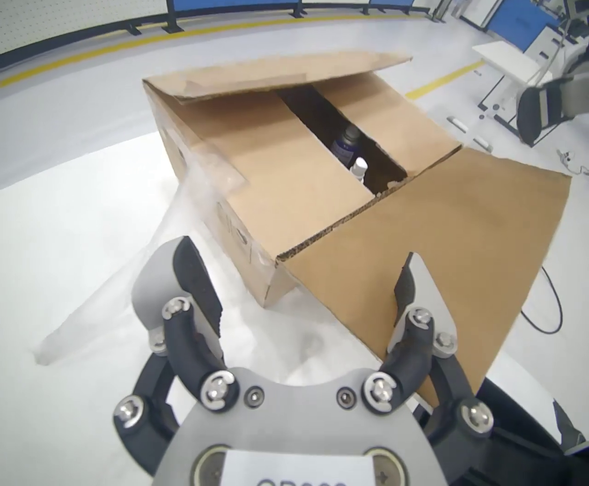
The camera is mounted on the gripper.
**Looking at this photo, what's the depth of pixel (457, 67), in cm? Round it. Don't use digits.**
Two hundred sixty-five centimetres.

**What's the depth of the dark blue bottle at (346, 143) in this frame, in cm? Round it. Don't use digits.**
Thirty-three centimetres.

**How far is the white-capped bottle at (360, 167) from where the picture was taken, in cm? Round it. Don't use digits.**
Twenty-four centimetres.

